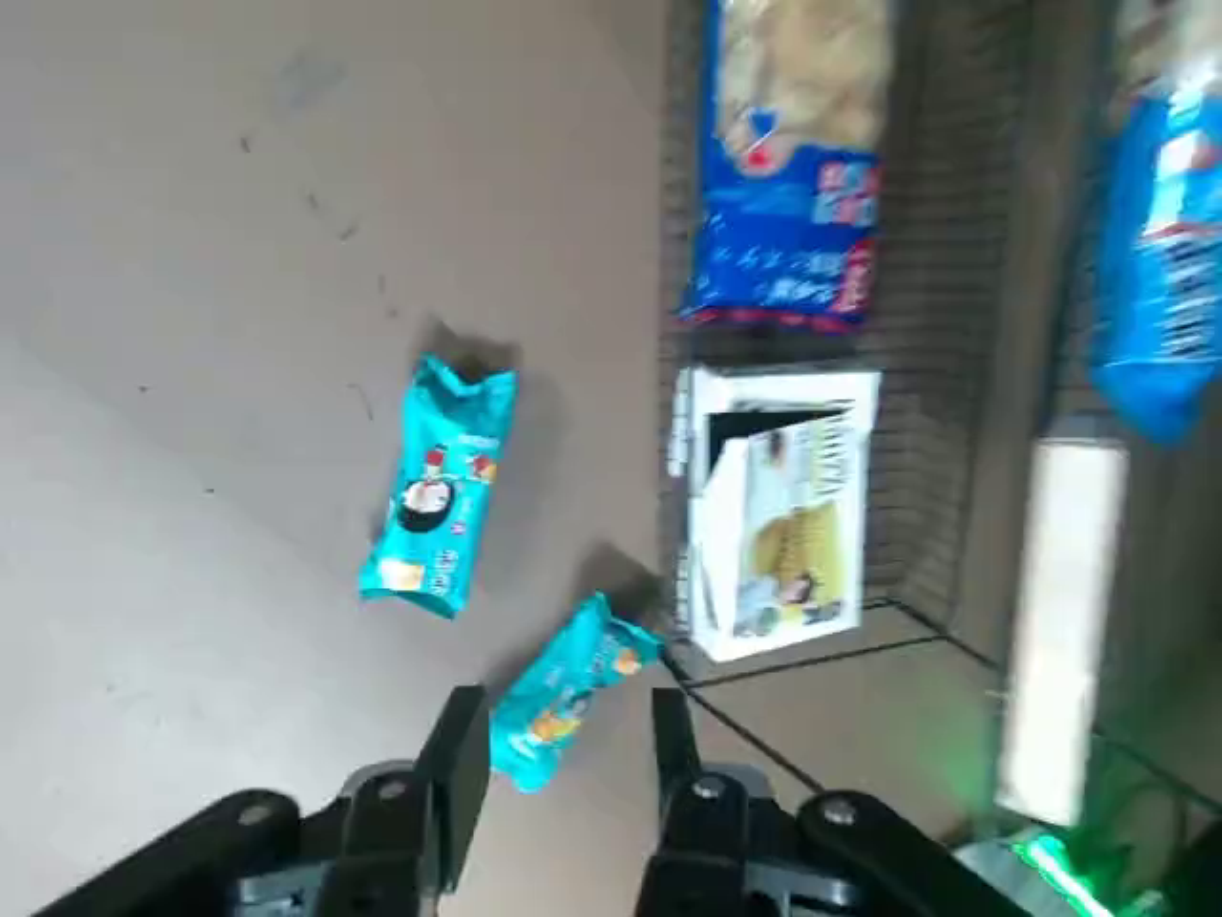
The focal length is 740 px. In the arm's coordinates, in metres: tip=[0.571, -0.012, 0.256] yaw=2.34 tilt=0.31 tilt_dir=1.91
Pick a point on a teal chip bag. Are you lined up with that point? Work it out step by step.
Teal chip bag: at (455, 421)
Spot straight below the gripper: (468, 467)
Error right in the image ≈ -0.005 m
Error up in the image ≈ 0.023 m
Image right, in the arm's axes = (cos(yaw), sin(yaw)) = (cos(2.34), sin(2.34)) = (-0.696, 0.718)
Image up, in the arm's axes = (-sin(yaw), cos(yaw)) = (-0.718, -0.696)
Move = error right * image right + error up * image up = -0.005 * (-0.696, 0.718) + 0.023 * (-0.718, -0.696) = (-0.013, -0.020) m
New position = tip + move = (0.571, -0.012) + (-0.013, -0.020) = (0.558, -0.032) m
Length of the move = sqrt((-0.013)^2 + (-0.020)^2) = 0.024 m
Lined up (within 0.02 m)? 0.024 >= 0.02, so no
